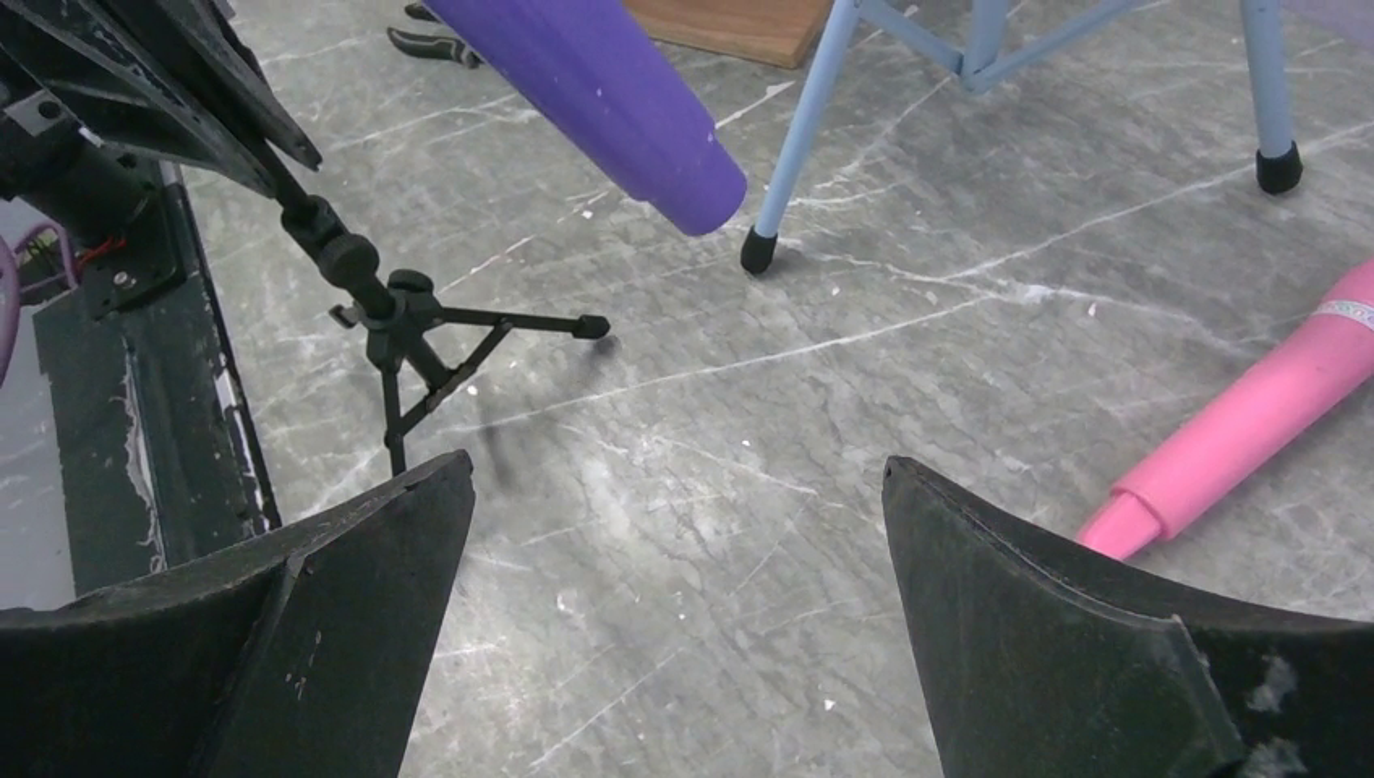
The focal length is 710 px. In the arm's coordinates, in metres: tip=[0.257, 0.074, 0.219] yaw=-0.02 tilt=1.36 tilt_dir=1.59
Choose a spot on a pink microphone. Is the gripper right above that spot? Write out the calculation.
Pink microphone: at (1319, 363)
Going straight down, the gripper lands at: (765, 630)
Offset right in the picture ≈ 0.258 m
Offset up in the picture ≈ 0.103 m
Picture right, in the arm's axes = (cos(yaw), sin(yaw)) = (cos(-0.02), sin(-0.02)) = (1.000, -0.020)
Picture up, in the arm's axes = (-sin(yaw), cos(yaw)) = (0.020, 1.000)
Move = offset right × picture right + offset up × picture up = 0.258 × (1.000, -0.020) + 0.103 × (0.020, 1.000) = (0.260, 0.098) m
Goal = tip + move = (0.257, 0.074) + (0.260, 0.098) = (0.517, 0.172) m
Distance to move = √(0.260² + 0.098²) = 0.278 m
Lined up (within 0.02 m)? 0.278 ≥ 0.02, so no
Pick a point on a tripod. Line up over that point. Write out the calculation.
Tripod: at (397, 308)
Going straight down, the gripper lands at: (765, 630)
Offset right in the picture ≈ -0.155 m
Offset up in the picture ≈ 0.129 m
Picture right, in the arm's axes = (cos(yaw), sin(yaw)) = (cos(-0.02), sin(-0.02)) = (1.000, -0.020)
Picture up, in the arm's axes = (-sin(yaw), cos(yaw)) = (0.020, 1.000)
Move = offset right × picture right + offset up × picture up = -0.155 × (1.000, -0.020) + 0.129 × (0.020, 1.000) = (-0.152, 0.132) m
Goal = tip + move = (0.257, 0.074) + (-0.152, 0.132) = (0.105, 0.206) m
Distance to move = √((-0.152)² + 0.132²) = 0.201 m
Lined up before the move (within 0.02 m)? 0.201 ≥ 0.02, so no
